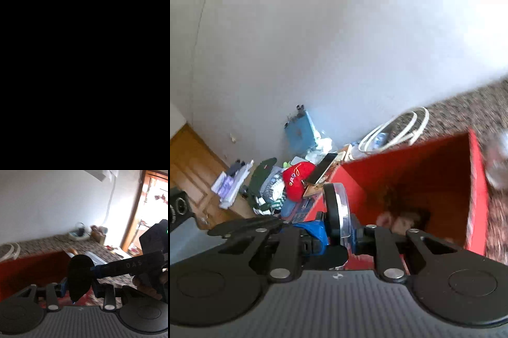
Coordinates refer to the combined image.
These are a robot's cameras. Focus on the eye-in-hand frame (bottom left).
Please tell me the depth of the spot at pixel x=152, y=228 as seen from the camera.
I'd say 141 mm.
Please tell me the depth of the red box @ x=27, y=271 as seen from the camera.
I'd say 317 mm.
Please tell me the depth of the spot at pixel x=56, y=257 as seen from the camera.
I'd say 375 mm.
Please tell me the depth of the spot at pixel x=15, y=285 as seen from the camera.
I'd say 294 mm.
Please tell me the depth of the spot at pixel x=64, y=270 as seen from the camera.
I'd say 409 mm.
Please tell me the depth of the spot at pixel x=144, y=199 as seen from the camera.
I'd say 1320 mm.
